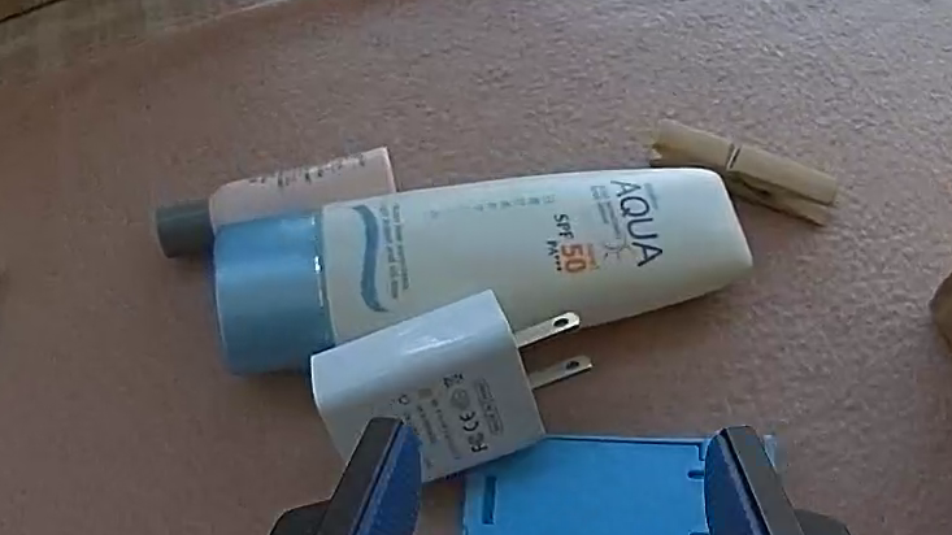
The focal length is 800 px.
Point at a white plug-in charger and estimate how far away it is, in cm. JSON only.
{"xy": [437, 391], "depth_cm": 17.3}
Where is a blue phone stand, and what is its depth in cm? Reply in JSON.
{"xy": [592, 508], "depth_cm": 18.9}
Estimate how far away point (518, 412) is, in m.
0.181
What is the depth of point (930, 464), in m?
0.204
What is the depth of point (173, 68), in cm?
26.4
